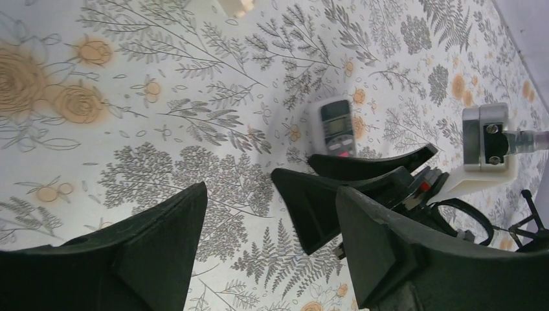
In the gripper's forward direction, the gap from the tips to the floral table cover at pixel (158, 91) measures 4.1 inches.
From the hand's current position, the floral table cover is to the left.
